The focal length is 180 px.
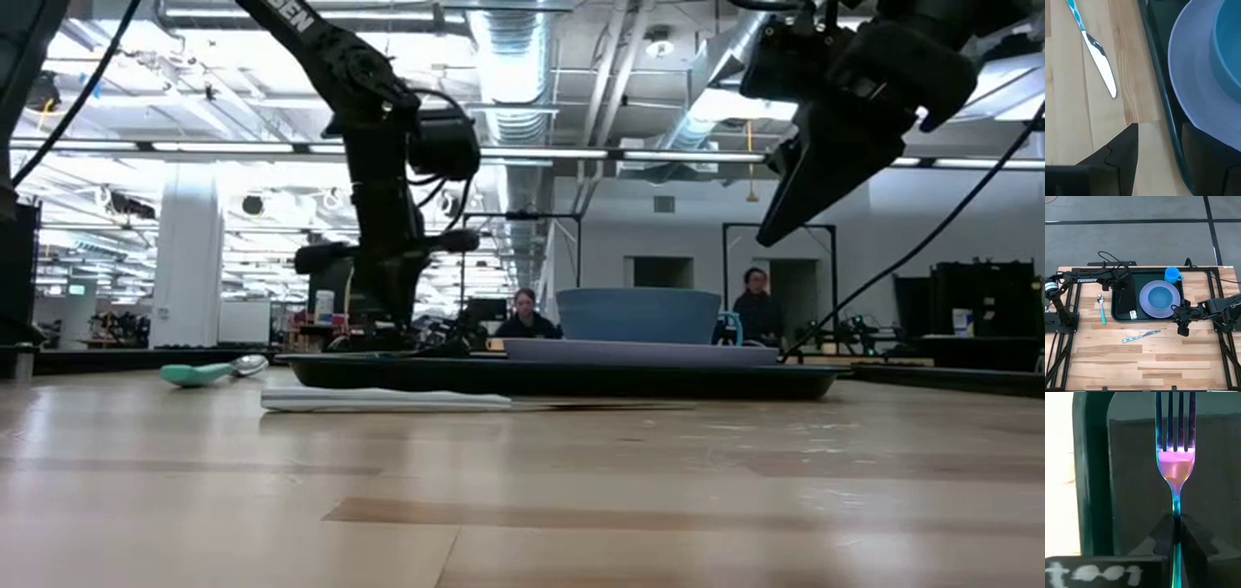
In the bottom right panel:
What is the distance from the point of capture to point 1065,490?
0.521 ft

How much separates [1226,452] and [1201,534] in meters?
0.112

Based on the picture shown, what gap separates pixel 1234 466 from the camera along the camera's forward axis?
15.8cm

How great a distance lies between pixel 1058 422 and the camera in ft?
0.514

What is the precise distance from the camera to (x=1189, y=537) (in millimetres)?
76

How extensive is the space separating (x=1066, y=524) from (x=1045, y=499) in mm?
28

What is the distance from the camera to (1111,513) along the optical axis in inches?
6.20

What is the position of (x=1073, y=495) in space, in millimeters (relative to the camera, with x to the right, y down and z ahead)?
(-60, 5, 159)

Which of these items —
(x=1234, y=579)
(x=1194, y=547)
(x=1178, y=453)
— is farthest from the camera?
(x=1178, y=453)

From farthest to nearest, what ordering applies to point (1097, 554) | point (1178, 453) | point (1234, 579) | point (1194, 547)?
point (1097, 554) > point (1178, 453) > point (1194, 547) > point (1234, 579)

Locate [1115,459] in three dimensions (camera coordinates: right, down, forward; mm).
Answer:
(-23, -27, 157)

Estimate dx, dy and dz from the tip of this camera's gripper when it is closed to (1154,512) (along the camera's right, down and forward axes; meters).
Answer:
(-0.011, 0.000, 0.051)

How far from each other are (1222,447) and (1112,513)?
0.383 ft

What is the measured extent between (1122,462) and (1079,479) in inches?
1.47

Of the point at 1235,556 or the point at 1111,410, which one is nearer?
the point at 1235,556

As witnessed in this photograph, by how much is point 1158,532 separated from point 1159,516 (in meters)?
0.080

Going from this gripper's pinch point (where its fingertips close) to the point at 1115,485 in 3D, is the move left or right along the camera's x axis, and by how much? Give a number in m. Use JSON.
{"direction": "left", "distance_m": 0.046}

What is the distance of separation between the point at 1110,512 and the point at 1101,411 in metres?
0.085

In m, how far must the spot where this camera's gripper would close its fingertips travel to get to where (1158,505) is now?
0.052

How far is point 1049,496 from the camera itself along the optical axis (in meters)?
0.159

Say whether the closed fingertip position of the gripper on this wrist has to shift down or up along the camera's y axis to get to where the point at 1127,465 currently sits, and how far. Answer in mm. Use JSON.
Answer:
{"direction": "up", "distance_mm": 42}

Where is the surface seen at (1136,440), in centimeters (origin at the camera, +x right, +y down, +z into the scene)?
(-0.5, -4.3, 15.6)

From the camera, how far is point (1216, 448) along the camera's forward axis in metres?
0.157

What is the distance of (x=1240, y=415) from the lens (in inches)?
6.16

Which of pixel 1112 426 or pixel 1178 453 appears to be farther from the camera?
pixel 1112 426

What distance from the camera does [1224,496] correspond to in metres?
0.158
